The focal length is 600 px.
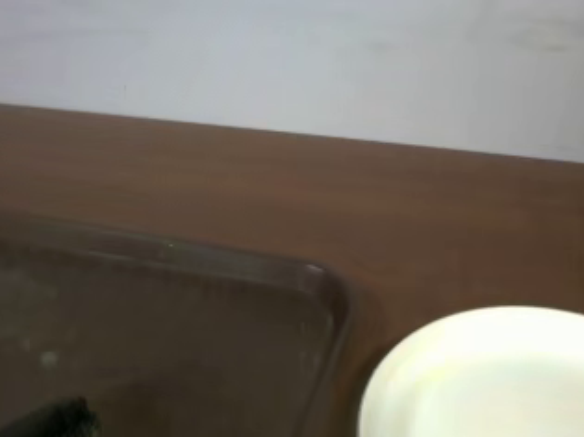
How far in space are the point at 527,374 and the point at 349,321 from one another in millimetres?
108

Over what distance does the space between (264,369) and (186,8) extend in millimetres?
405

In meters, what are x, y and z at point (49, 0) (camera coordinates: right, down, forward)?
(-0.242, -0.221, 0.643)

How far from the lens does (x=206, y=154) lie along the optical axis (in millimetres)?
596

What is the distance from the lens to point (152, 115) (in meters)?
0.68

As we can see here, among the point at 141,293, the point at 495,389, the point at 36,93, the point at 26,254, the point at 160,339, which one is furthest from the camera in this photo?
the point at 36,93

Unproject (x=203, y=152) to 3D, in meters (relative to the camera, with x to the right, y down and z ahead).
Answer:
(-0.083, -0.064, 0.600)

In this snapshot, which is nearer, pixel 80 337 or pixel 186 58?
pixel 80 337

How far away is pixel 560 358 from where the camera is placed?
0.32 metres

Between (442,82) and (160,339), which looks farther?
(442,82)

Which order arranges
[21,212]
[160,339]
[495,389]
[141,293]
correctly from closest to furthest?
1. [495,389]
2. [160,339]
3. [141,293]
4. [21,212]

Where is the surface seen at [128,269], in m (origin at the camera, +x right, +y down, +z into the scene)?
(-0.108, 0.034, 0.427)

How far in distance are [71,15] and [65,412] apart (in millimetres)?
628

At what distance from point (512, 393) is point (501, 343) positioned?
3.1 cm

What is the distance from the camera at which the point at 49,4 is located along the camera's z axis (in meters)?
0.65

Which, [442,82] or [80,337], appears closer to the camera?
[80,337]

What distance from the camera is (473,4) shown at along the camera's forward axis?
1.746 ft

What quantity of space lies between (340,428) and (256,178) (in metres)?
0.29

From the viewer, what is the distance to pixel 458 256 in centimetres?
43.4

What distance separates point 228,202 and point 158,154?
0.12 metres

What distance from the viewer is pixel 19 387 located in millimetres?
336

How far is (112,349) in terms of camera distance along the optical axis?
359 mm

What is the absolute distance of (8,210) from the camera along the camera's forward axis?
0.50 meters
